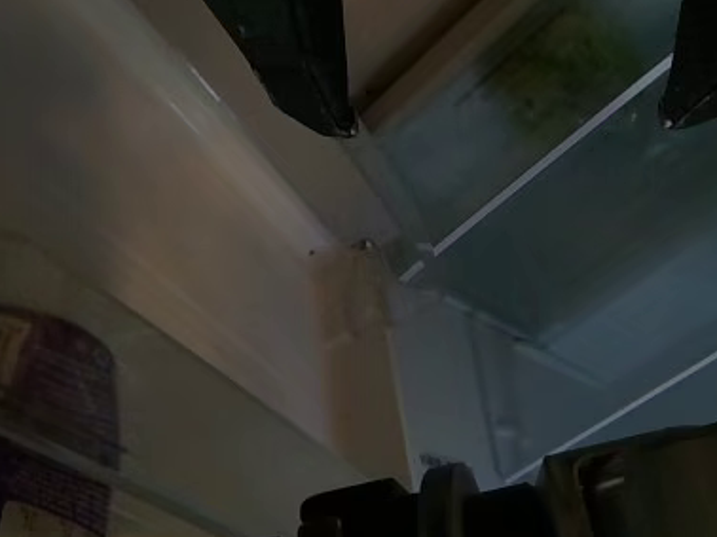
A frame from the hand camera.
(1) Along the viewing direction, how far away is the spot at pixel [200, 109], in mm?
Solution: Along the camera's viewing axis, the spot at pixel [200, 109] is 537 millimeters out.
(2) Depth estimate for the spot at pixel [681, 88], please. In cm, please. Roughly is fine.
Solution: From the viewpoint of this photo, the spot at pixel [681, 88] is 10 centimeters away.
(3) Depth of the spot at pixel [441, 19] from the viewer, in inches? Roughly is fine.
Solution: The distance from the camera to the spot at pixel [441, 19] is 35 inches.
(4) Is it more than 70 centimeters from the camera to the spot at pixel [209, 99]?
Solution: No.
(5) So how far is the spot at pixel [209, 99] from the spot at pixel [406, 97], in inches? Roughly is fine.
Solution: distance from the spot at pixel [209, 99] to the spot at pixel [406, 97] is roughly 15 inches
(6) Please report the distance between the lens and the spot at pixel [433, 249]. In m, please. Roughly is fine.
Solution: The camera is separated from the spot at pixel [433, 249] by 0.76 meters.
